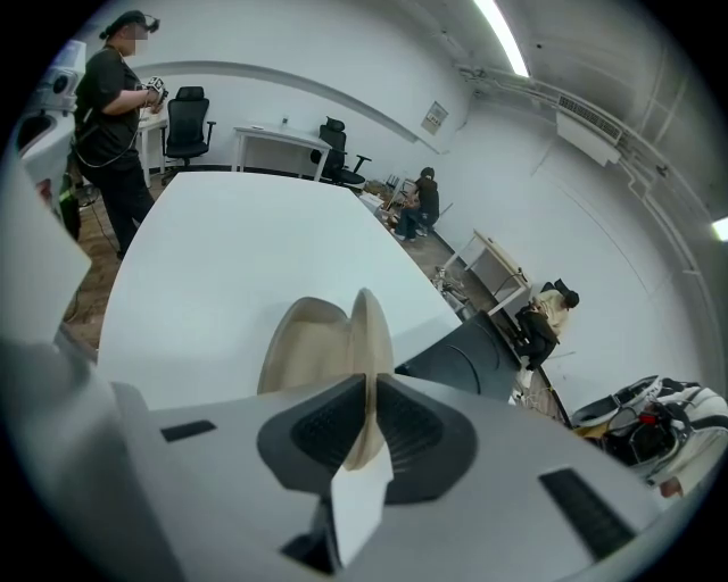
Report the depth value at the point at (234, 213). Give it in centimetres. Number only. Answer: 28.1
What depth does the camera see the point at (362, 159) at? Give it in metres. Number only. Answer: 2.073
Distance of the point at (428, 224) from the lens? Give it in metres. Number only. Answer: 2.351
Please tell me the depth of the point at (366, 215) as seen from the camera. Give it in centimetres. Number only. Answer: 52.1
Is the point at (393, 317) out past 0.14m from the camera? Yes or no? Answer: yes
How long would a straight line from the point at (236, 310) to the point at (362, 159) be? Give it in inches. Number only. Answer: 103.9
